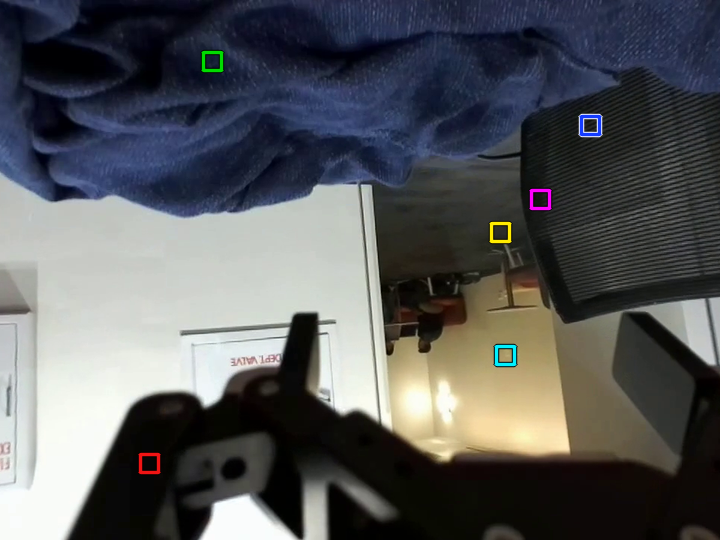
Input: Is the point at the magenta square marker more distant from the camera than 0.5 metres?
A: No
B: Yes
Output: B
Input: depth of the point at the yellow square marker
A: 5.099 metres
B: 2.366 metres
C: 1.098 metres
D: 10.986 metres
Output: A
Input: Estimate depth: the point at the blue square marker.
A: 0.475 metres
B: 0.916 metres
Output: B
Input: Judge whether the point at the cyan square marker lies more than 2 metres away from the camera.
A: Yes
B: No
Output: A
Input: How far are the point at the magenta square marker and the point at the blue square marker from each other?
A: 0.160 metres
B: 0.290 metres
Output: A
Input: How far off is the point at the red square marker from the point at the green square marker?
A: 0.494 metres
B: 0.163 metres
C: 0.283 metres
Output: C
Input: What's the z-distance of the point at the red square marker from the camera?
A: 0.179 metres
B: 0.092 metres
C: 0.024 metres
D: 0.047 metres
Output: B
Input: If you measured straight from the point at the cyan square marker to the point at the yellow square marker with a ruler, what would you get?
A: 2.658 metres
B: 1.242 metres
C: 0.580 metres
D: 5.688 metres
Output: B
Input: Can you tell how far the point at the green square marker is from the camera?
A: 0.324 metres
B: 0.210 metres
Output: A
